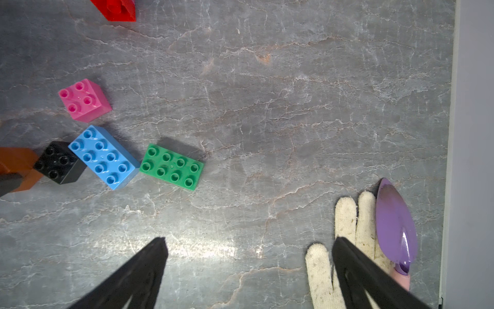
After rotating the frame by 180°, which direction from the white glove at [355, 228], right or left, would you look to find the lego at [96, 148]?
Right
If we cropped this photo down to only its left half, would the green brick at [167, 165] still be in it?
Yes
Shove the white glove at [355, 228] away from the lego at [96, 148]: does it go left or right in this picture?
Right
